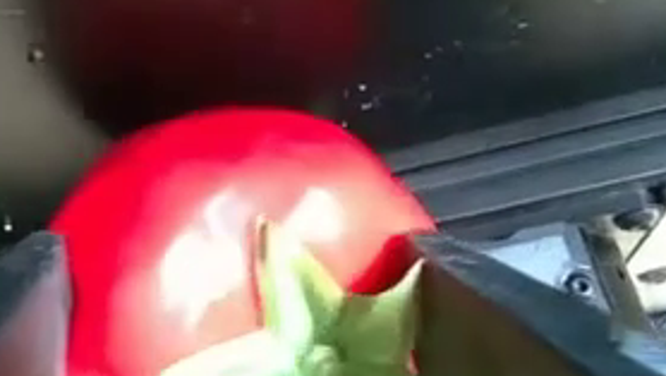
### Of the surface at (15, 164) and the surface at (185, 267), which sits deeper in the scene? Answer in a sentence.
Between the surface at (15, 164) and the surface at (185, 267), the object deeper in the scene is the surface at (15, 164).

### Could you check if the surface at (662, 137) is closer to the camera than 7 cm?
no

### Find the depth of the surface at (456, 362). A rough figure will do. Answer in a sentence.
The distance from the camera to the surface at (456, 362) comes out to 9 cm.

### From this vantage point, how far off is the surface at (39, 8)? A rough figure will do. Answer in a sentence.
From the viewpoint of this photo, the surface at (39, 8) is 10 cm away.

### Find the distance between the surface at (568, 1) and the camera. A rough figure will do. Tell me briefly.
The surface at (568, 1) is at a depth of 13 cm.

